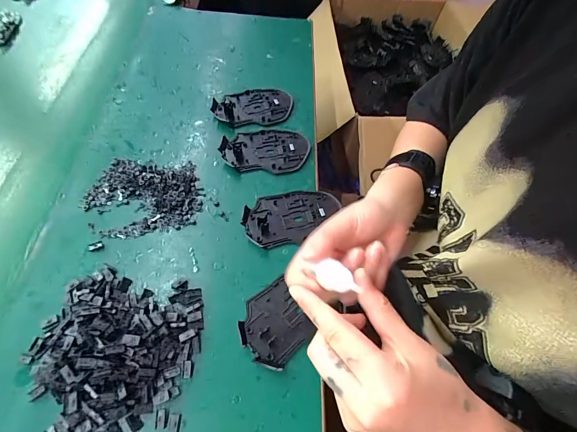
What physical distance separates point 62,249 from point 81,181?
8.5 cm

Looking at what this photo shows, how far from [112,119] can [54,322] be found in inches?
10.58

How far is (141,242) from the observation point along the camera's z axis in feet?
1.086

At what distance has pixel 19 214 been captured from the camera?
0.342m

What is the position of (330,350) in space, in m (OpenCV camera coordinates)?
(0.027, 0.088, 0.202)

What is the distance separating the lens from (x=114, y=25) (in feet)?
1.695

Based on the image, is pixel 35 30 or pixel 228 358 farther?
pixel 35 30

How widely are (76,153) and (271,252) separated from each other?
0.277 metres

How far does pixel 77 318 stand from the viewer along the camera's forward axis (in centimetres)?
27.5

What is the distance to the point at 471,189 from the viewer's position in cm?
25.9

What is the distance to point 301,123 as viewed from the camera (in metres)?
0.441

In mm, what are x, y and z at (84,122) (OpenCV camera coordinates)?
(-278, -127, 418)

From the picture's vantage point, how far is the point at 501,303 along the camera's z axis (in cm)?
23.1

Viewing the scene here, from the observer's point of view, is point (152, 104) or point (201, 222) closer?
point (201, 222)

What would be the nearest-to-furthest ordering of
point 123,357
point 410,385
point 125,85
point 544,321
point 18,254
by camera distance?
point 410,385, point 544,321, point 123,357, point 18,254, point 125,85

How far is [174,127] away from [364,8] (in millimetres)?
789

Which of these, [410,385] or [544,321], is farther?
[544,321]

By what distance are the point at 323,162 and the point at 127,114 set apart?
0.422m

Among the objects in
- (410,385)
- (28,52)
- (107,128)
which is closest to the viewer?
(410,385)

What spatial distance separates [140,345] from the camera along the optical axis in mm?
269

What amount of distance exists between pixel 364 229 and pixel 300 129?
0.726 feet

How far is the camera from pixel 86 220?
33.8 cm

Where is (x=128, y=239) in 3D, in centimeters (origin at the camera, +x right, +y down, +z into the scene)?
(-17.2, 2.5, 33.1)
